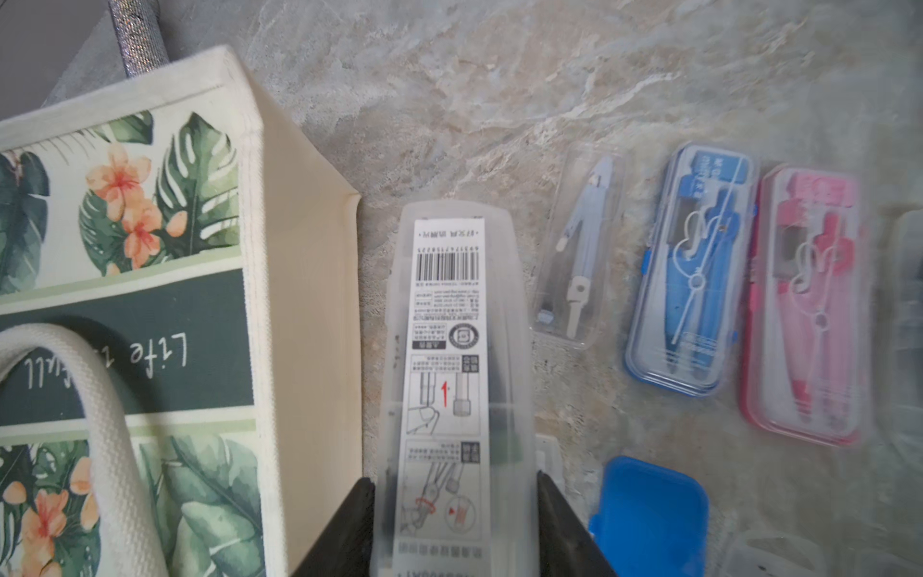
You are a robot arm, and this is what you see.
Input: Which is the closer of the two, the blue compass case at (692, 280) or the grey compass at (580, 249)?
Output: blue compass case
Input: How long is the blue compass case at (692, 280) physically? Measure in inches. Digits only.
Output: 6.2
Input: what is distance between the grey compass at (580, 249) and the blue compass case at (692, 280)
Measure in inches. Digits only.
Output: 2.7
